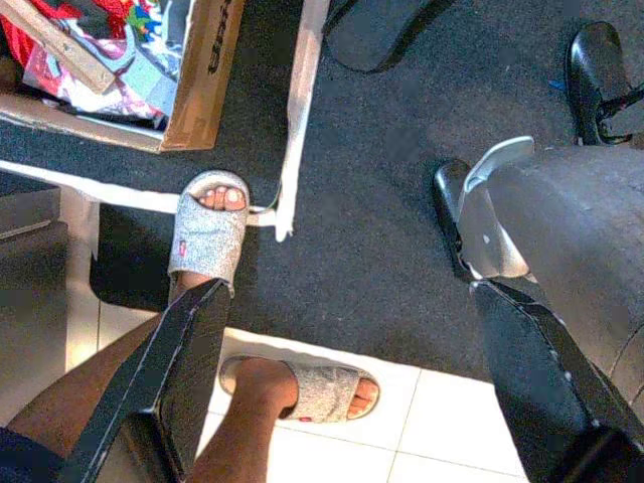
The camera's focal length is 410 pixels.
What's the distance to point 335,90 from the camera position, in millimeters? 600 millimeters
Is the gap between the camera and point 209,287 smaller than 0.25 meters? Yes
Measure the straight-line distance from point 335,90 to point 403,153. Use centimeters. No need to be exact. 14 centimeters
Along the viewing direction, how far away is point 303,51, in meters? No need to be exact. 0.59 meters
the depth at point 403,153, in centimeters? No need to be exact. 62 centimeters
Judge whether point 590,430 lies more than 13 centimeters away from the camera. No
